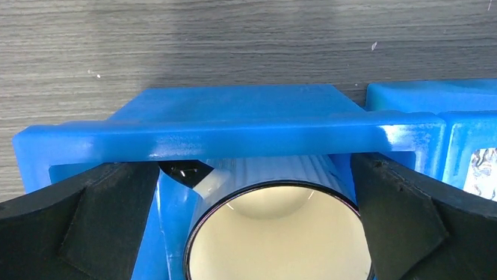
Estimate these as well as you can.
1. the white cup less than 9 cm from the end effector fingertips
Answer yes or no.
Yes
